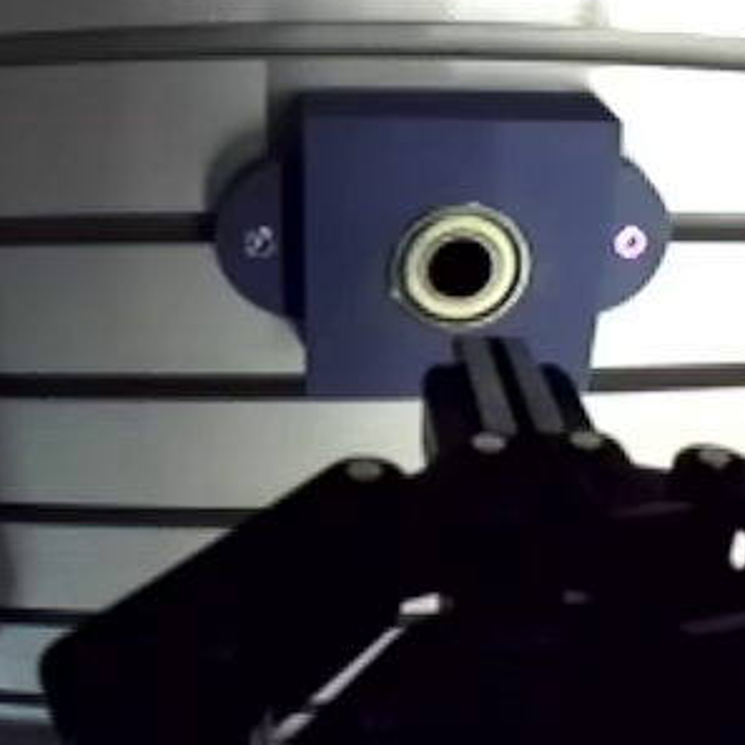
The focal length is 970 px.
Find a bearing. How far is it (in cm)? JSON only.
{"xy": [415, 272], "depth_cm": 22.9}
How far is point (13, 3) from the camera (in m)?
0.221
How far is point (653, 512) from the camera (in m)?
0.111
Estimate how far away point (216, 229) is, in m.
0.241
